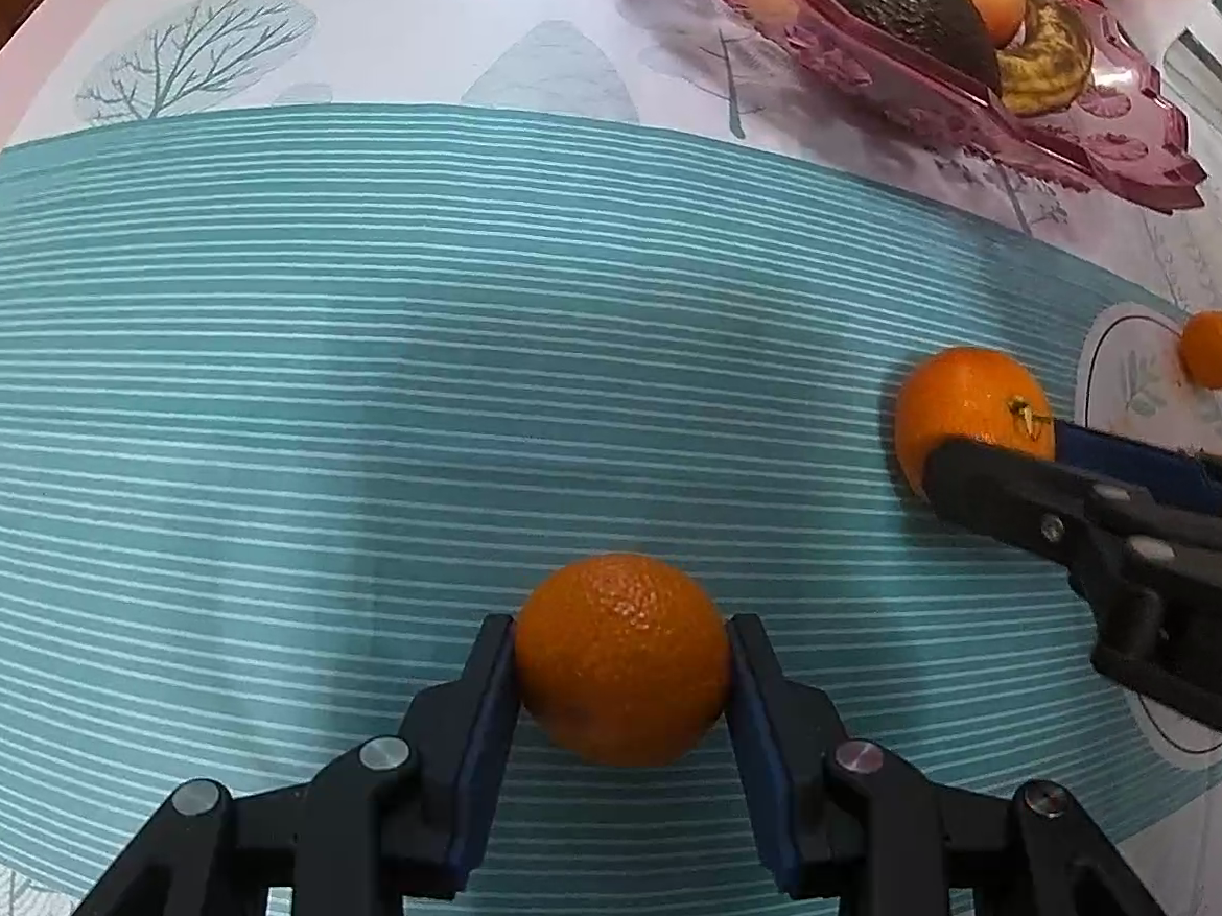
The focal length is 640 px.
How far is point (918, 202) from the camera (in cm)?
19.3
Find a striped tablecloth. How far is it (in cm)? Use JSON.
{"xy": [198, 414], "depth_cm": 12.9}
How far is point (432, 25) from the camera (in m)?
0.178
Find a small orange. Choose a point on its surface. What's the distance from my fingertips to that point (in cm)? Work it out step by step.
Where the fingertips would meet: at (610, 640), depth ≈ 13.1 cm
Small orange: at (621, 672), depth ≈ 9.8 cm
Forward = object depth − fingertip depth = 9.8 − 13.1 = -3.3 cm
Right of the fingertips ≈ 0.2 cm
Down from the fingertips ≈ -0.3 cm
Total distance = √(forward² + right² + down²) = √((-3.3)² + 0.2² + (-0.3)²) = 3.3 cm
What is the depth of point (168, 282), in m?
0.136
